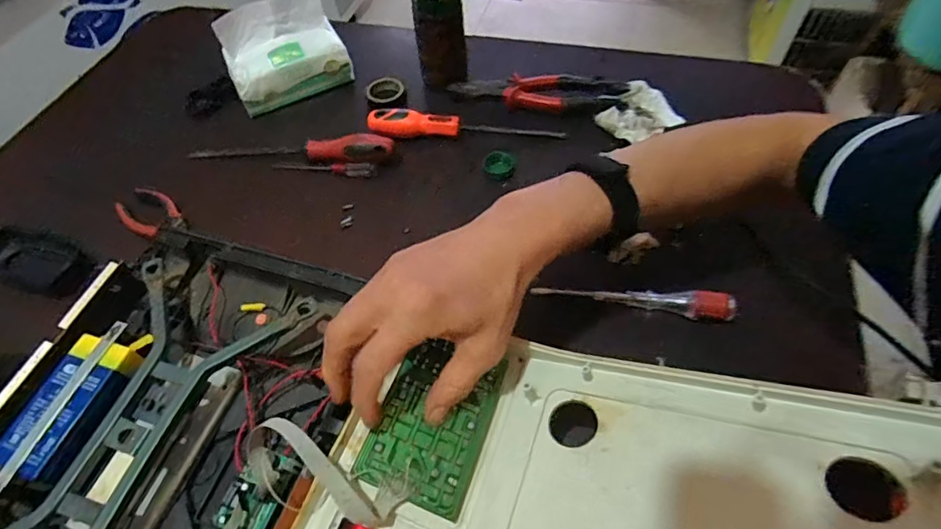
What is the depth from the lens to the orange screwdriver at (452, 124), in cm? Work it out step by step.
Edge pixels: (373, 132), (563, 132)
Physical size parallel to the image plane ≈ 21.7 cm
Size in the image = 563 − 373 = 190 px
Focal length ≈ 510 px
Distance = focal length × physical size / size in the image = 510 × 21.7 / 190 = 58.2 cm
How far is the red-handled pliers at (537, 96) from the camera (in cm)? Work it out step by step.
Edge pixels: (448, 91), (629, 91)
Physical size parallel to the image plane ≈ 21.2 cm
Size in the image = 629 − 448 = 181 px
Distance = focal length × physical size / size in the image = 510 × 21.2 / 181 = 59.7 cm
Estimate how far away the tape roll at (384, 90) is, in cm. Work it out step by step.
Edge pixels: (365, 92), (407, 92)
Physical size parallel to the image plane ≈ 5.3 cm
Size in the image = 407 − 365 = 42 px
Distance = focal length × physical size / size in the image = 510 × 5.3 / 42 = 64.4 cm
